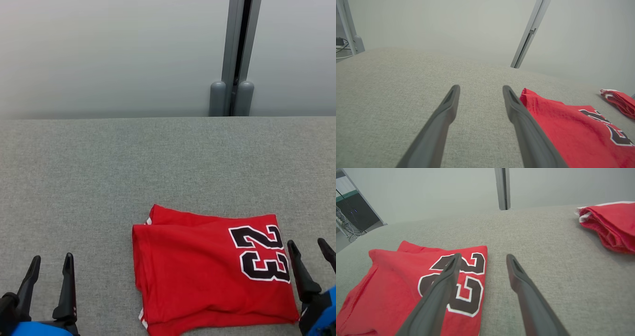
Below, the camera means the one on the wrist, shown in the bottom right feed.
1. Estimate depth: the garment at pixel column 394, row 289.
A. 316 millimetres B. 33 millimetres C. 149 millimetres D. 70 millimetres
C
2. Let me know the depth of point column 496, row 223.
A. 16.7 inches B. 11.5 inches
B
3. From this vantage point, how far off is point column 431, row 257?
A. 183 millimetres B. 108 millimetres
A
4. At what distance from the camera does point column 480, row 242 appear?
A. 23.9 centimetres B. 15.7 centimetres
A
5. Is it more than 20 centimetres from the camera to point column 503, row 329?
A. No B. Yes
A
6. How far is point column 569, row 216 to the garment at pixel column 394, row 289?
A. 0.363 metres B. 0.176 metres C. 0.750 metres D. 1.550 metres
A
